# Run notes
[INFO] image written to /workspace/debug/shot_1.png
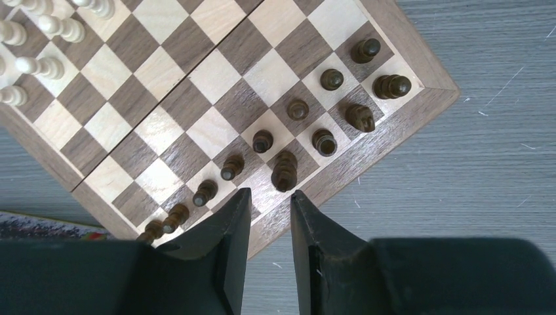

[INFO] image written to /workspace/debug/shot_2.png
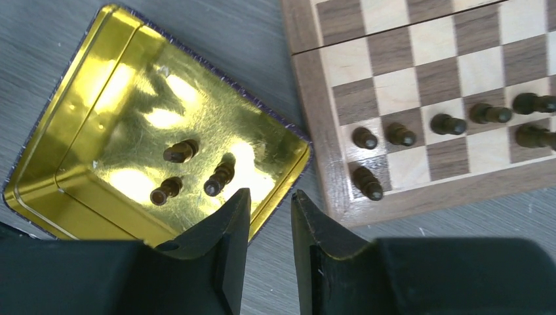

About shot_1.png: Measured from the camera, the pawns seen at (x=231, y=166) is 20.2 centimeters away.
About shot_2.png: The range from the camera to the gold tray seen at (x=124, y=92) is 23.4 centimeters.
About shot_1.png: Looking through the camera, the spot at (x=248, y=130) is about 21.7 centimeters away.
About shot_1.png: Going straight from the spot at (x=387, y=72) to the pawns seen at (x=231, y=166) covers 12.9 centimeters.
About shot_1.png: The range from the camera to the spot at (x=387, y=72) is 20.1 centimeters.
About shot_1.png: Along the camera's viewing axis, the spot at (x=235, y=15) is 19.9 centimeters out.
